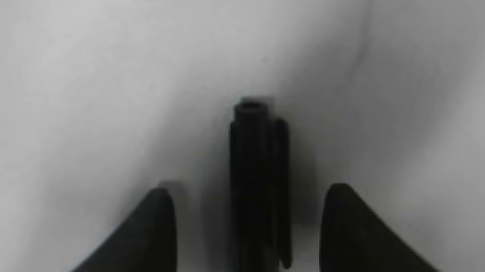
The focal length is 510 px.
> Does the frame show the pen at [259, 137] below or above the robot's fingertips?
The pen at [259, 137] appears above the robot's fingertips in the frame.
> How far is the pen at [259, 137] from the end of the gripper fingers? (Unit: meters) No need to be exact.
The gap is 0.02 m.
